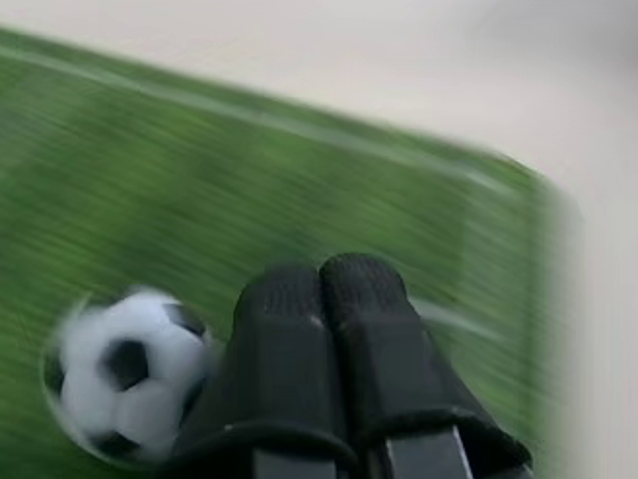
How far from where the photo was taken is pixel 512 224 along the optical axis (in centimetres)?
17.2

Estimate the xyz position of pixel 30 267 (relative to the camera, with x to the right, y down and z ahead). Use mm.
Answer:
(-54, 5, 139)

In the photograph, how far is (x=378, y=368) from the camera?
0.07m

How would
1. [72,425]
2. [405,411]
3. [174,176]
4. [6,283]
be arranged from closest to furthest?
[405,411] < [72,425] < [6,283] < [174,176]

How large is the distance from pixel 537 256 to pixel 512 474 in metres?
0.10

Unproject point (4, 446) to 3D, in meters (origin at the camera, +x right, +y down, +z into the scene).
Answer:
(-0.045, 0.030, 0.107)

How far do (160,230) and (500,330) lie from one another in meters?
0.07

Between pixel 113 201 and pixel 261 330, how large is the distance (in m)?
0.09

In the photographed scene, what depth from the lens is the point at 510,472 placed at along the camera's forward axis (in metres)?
0.07

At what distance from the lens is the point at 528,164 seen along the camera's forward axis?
19.4 centimetres

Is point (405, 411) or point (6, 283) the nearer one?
point (405, 411)

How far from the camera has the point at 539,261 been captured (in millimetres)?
163

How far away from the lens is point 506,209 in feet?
0.58

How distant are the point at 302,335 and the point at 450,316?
7.4cm

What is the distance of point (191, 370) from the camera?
0.10m

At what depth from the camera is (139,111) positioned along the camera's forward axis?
189 mm

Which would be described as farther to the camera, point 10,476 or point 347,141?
point 347,141

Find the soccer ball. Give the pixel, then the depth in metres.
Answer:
(129, 370), 0.097 metres
